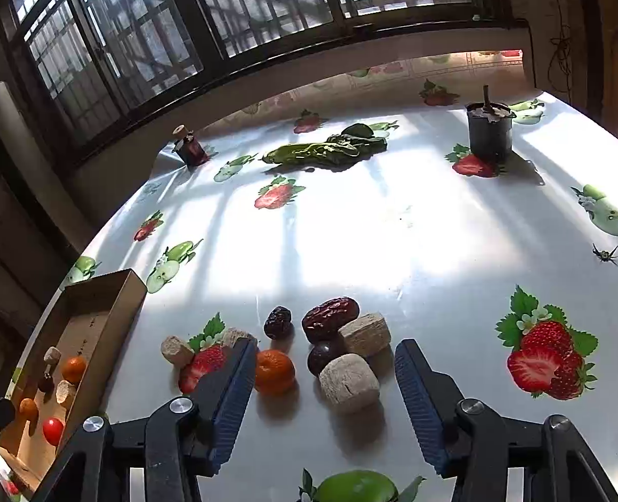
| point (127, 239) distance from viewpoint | 52 cm |
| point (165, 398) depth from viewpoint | 23 cm |
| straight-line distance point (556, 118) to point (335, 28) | 108 cm |
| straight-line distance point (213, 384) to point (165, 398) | 20 cm |
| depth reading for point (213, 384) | 8 cm |
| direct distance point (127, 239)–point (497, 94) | 75 cm |
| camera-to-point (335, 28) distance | 108 cm |
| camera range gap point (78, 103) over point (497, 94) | 105 cm |
